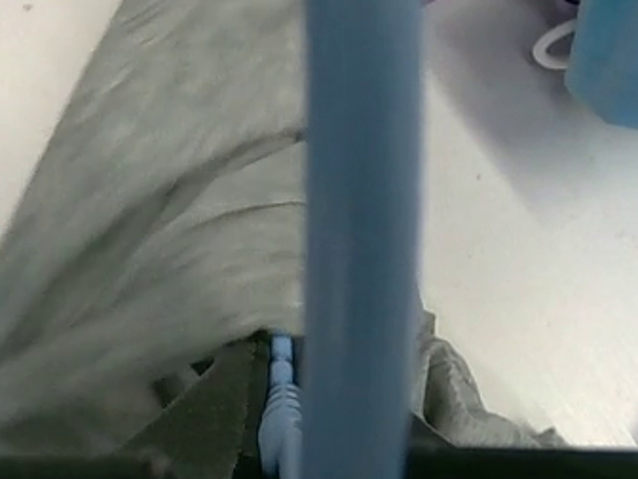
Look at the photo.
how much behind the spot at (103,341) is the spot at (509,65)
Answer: 22.4 cm
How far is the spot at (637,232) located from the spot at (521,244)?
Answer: 6.1 cm
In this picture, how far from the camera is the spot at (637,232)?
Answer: 37.7 cm
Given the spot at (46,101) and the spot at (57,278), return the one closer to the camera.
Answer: the spot at (57,278)
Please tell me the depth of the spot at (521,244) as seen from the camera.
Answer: 36.7 cm
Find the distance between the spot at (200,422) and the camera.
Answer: 8.9 cm
